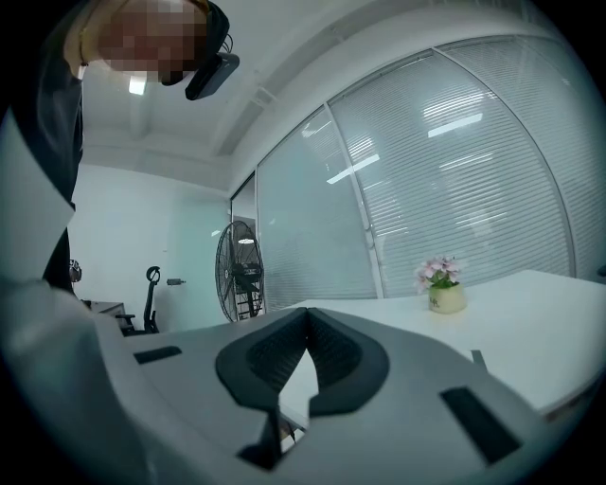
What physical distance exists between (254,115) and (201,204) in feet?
5.489

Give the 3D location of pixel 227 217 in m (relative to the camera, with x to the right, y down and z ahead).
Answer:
(-1.236, -0.357, 2.090)

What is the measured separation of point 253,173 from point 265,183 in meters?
0.462

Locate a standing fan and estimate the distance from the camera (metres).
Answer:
(240,276), 0.944 metres

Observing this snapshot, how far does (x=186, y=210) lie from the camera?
65.72 inches

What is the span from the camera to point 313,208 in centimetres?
99.3

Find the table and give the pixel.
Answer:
[530, 332]

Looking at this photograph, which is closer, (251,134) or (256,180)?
(256,180)

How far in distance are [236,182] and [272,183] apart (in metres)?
1.066

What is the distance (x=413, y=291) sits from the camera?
553mm

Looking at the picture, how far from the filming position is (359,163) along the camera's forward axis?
78.1 centimetres

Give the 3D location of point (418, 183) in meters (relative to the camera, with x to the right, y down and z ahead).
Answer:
(0.551, -0.276, 0.562)

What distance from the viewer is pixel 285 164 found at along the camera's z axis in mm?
1248

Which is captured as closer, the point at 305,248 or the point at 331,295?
the point at 331,295

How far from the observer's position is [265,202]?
4.645ft

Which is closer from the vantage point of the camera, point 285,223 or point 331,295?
point 331,295

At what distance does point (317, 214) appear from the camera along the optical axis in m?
0.969

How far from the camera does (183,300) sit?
1.360 m

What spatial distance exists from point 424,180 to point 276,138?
1.502 m
